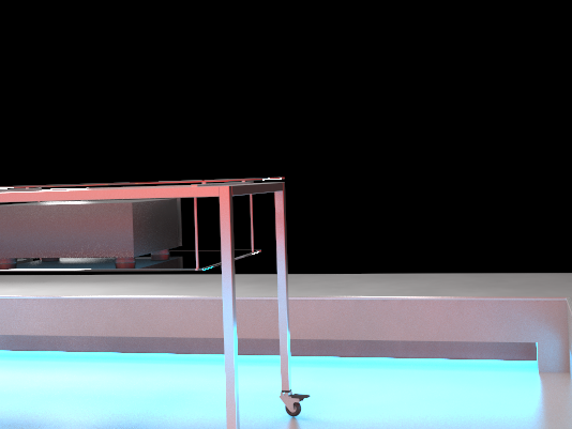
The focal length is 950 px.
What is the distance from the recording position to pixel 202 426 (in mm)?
2684

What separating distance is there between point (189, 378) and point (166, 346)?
0.50 m

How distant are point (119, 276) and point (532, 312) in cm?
197

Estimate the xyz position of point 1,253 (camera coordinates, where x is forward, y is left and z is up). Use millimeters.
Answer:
(2545, 766, -104)

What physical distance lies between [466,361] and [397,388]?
510mm

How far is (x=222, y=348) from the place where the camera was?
3748 millimetres

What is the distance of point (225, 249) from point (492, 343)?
1.60 meters

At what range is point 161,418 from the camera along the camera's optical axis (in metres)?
2.78

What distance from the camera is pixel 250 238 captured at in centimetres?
432

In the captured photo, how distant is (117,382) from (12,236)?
926 mm

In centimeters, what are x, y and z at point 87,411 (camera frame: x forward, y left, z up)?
(289, 60, -60)

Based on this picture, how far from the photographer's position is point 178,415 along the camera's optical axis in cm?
281

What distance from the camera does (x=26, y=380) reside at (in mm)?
3363

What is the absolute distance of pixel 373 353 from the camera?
11.8 feet

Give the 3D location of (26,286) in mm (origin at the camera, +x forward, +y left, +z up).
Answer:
(4110, 1128, -311)

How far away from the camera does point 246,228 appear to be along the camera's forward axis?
4.33 meters

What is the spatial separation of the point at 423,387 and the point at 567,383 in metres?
0.46

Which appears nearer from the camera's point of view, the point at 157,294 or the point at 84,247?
the point at 84,247

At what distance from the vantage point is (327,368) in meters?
3.43
